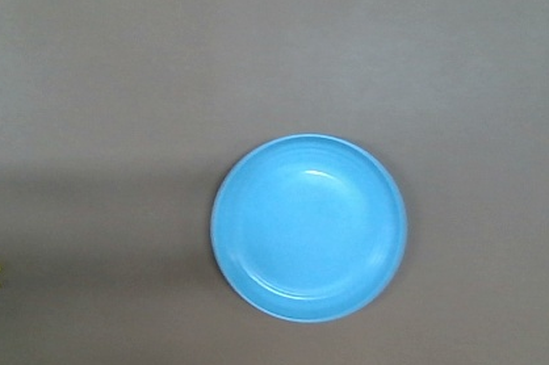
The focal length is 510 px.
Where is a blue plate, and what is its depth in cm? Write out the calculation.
Position in the image: (309, 218)
Opposite edges: (212, 228), (406, 228)
Apparent size = 406 - 212 = 194 px
Actual size ≈ 20.0 cm
Depth = focal length * actual size / apparent size = 510 * 20.0 / 194 = 52.6 cm
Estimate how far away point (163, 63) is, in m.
0.519
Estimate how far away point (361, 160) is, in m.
0.518
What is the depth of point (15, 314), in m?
0.567
